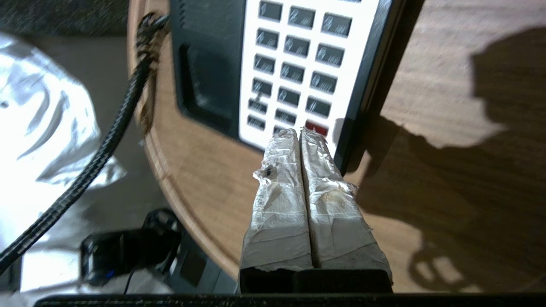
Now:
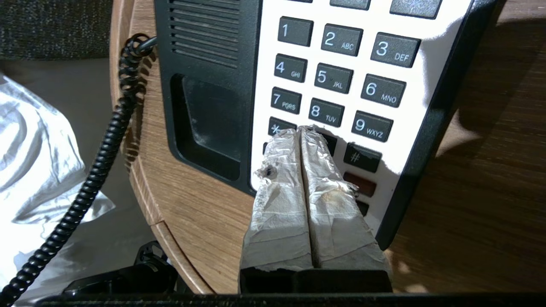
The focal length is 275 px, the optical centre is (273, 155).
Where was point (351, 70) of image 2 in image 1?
[309, 40]
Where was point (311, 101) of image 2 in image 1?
[282, 64]
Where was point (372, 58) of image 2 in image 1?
[321, 31]
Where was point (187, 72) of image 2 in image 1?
[192, 42]
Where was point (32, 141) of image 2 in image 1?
[54, 109]
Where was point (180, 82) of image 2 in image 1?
[186, 52]
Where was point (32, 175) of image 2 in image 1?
[54, 141]
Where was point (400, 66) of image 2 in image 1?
[339, 37]
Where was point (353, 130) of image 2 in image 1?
[311, 85]
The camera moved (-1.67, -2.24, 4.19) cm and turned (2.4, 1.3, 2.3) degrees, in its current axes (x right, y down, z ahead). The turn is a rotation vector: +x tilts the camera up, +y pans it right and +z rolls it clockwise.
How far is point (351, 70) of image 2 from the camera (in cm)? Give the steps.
In image 1: (309, 40)
Lens distortion: small
Without the rotation = (309, 40) rotated by (-2.4, -1.3, -2.3) degrees = (298, 52)
Parallax in x = 298 - 351 = -53 px
Pixels from centre = 298 - 273 = 25 px
Depth = (focal length * move right - pixels from centre * move ahead) / parallax = (275 * (-1.67) - 25 * 4.19) / (-53) = (-459.25 - 104.75) / (-53) = -564 / (-53) = 10.6 cm
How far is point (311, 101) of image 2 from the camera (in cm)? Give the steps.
In image 1: (282, 64)
Lens distortion: small
Without the rotation = (282, 64) rotated by (-2.4, -1.3, -2.3) degrees = (272, 76)
Parallax in x = 272 - 311 = -39 px
Pixels from centre = 272 - 273 = -1 px
Depth = (focal length * move right - pixels from centre * move ahead) / parallax = (275 * (-1.67) - (-1) * 4.19) / (-39) = (-459.25 - (-4.19)) / (-39) = -455.06 / (-39) = 11.7 cm
